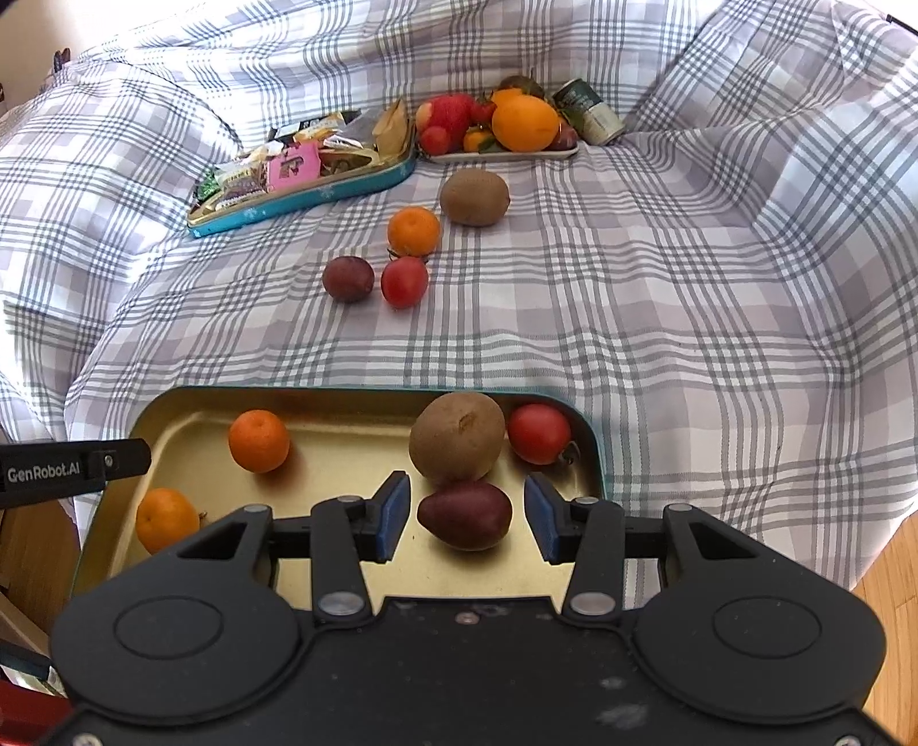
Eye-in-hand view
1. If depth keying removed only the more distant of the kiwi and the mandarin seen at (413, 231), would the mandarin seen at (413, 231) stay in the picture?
No
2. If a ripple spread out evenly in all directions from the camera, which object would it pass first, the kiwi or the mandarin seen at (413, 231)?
The kiwi
